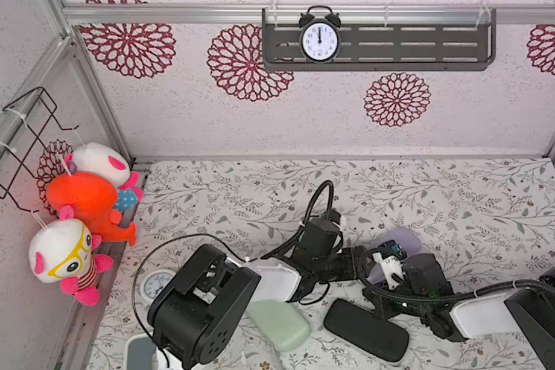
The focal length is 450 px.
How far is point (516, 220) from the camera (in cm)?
111.2
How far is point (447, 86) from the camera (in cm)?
112.2
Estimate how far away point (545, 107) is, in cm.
116.5
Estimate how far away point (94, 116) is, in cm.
112.3
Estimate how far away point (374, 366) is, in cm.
87.9
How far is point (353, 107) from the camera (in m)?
1.17
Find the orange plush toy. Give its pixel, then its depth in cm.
(79, 195), 91.6 cm
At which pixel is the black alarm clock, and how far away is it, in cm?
(320, 41), 92.0 cm
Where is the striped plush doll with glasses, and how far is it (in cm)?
(61, 250), 81.3 cm
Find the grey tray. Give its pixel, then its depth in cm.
(138, 357), 84.2 cm
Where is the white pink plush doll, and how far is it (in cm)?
(93, 158), 96.1 cm
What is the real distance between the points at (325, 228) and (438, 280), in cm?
21.8
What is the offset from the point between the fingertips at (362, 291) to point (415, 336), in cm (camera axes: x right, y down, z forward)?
10.3, 8.2, -5.4
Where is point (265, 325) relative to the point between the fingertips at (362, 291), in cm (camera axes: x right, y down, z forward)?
-20.3, 5.6, -6.5
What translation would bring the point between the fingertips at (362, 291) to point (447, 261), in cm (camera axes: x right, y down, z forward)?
20.3, -5.7, 6.4
